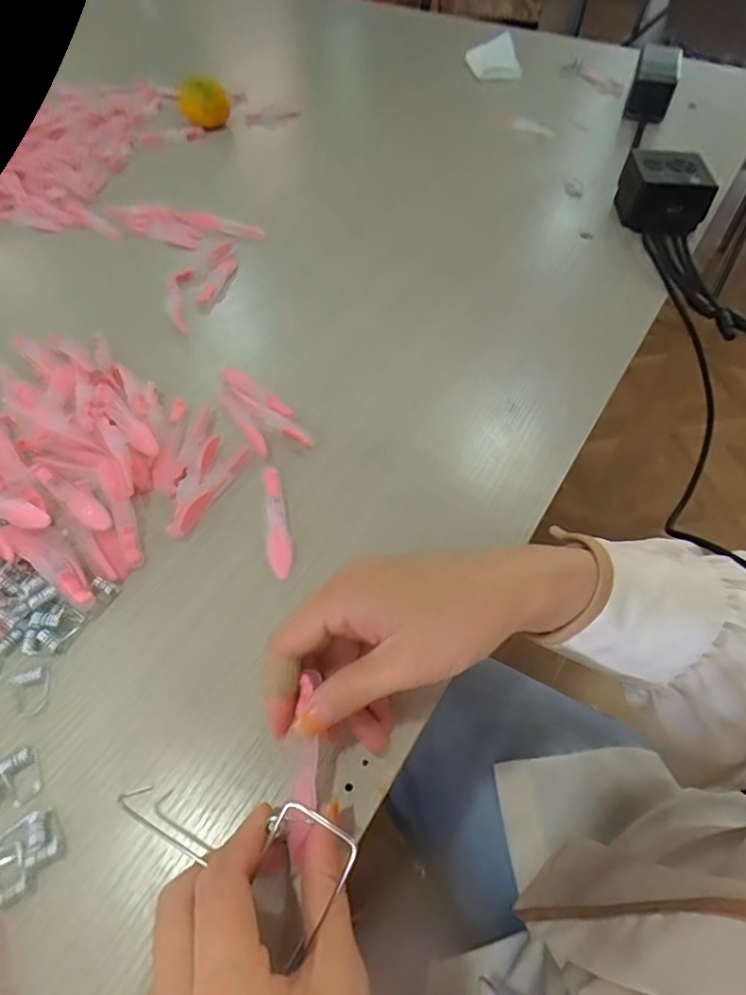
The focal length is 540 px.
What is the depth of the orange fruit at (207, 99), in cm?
70.4
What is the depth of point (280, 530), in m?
0.34
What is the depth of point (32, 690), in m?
0.28
